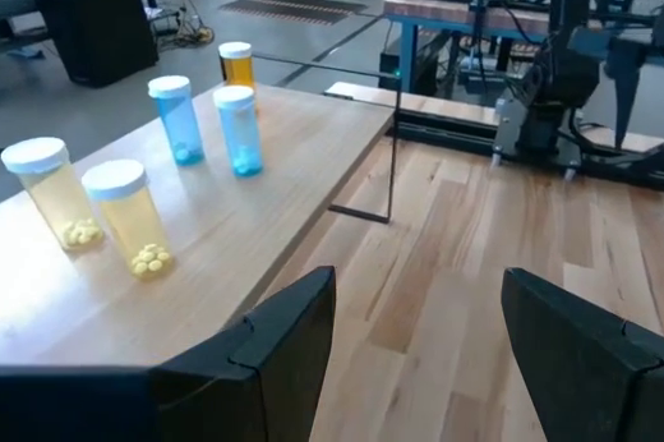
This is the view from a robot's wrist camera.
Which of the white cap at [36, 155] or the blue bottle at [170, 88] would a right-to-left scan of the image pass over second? The white cap.
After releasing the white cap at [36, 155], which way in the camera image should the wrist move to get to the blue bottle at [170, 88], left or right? Right.
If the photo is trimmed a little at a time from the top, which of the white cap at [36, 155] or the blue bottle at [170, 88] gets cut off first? The blue bottle.
